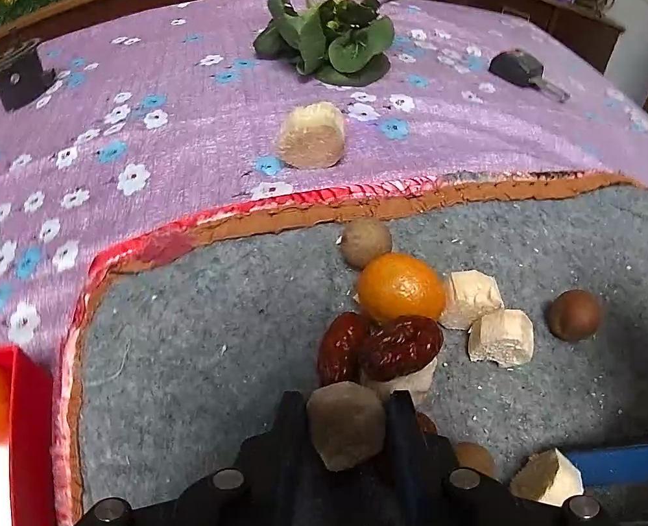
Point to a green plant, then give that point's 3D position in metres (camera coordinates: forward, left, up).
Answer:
[329,36], at (0.309, -0.002, 0.198)

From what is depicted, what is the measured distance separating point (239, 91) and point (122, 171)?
4.66 inches

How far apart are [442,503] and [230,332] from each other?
10.9 cm

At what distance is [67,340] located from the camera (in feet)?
0.48

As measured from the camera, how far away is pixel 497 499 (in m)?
0.07

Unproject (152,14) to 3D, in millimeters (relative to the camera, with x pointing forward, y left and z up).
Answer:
(472, 256, 374)

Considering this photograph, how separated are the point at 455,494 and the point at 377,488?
59 mm

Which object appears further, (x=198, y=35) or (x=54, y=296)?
(x=198, y=35)

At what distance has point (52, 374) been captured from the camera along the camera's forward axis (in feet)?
0.47

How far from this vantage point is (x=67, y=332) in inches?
5.82

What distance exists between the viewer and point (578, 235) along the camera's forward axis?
0.20 m

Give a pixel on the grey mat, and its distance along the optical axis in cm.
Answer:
(195, 329), 15.5 cm

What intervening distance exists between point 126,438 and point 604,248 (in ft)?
0.87

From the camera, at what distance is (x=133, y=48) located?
0.39 meters

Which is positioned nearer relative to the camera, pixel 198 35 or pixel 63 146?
pixel 63 146

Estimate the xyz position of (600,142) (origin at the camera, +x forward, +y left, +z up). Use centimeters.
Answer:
(29.3, -25.1, 11.8)

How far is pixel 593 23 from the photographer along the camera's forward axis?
107.3 centimetres

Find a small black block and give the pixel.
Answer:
(17, 76)

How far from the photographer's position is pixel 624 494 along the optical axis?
0.11m

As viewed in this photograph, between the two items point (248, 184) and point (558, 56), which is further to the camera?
point (558, 56)

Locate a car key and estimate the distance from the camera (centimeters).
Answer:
[523, 69], 33.1 centimeters
